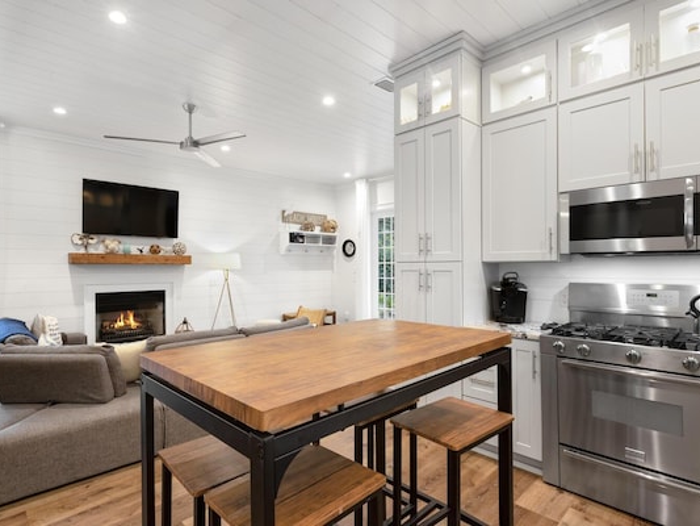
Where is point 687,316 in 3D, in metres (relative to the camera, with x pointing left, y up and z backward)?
(-1.94, -0.31, -2.44)

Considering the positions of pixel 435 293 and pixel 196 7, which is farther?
pixel 435 293

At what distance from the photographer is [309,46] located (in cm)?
287

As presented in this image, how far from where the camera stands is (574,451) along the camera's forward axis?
238cm

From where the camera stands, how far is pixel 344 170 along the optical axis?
6.60 meters

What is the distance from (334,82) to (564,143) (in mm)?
1855

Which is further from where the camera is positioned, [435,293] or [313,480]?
[435,293]

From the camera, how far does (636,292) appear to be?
2.61 metres

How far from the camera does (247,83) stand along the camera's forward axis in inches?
135

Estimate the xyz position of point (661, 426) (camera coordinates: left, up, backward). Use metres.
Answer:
(-1.57, -0.83, -2.13)

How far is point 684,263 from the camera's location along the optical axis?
8.26 feet

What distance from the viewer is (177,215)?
5683mm

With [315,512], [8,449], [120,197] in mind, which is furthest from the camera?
[120,197]

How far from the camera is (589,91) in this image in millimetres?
2609

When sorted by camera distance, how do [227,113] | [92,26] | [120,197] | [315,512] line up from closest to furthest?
[315,512] < [92,26] < [227,113] < [120,197]

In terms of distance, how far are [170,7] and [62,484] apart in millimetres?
2957

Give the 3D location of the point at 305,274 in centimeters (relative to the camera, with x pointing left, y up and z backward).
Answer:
(82, -20, -730)

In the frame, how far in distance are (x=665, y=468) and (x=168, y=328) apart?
5.33m

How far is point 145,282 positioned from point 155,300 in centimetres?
31

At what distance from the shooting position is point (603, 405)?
7.53 ft

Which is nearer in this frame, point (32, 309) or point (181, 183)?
point (32, 309)

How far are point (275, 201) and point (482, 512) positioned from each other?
5627mm

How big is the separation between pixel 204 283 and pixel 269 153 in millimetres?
2159
